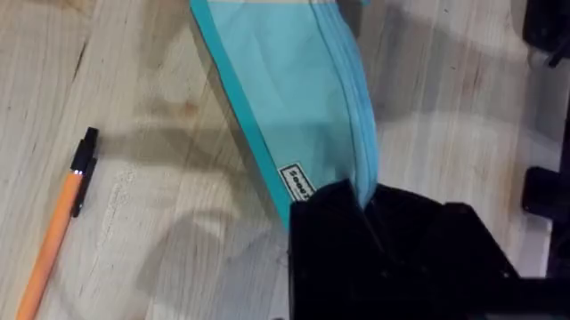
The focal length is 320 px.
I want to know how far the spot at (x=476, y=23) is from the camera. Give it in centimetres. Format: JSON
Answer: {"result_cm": 31.8}
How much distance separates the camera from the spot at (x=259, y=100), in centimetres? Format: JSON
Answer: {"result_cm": 22.6}
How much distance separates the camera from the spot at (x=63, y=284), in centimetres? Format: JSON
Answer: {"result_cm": 22.9}
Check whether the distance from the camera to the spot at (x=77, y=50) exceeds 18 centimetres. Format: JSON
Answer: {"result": true}
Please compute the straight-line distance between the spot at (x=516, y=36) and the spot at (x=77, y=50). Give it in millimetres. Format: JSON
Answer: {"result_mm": 401}
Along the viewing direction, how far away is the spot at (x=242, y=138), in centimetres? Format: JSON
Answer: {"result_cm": 26.2}
